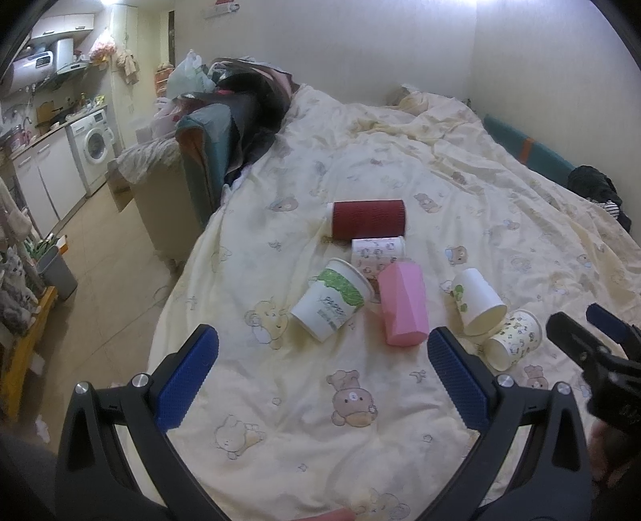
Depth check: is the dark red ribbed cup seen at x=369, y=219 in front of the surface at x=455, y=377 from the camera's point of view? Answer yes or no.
No

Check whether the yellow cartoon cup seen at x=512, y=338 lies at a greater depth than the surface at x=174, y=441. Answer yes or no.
Yes

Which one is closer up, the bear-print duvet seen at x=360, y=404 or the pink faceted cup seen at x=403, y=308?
The bear-print duvet

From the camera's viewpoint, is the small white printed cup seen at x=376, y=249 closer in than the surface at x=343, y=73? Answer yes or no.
Yes

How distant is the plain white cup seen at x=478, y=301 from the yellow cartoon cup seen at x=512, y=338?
7.3 centimetres

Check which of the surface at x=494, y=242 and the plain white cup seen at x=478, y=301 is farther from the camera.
The surface at x=494, y=242

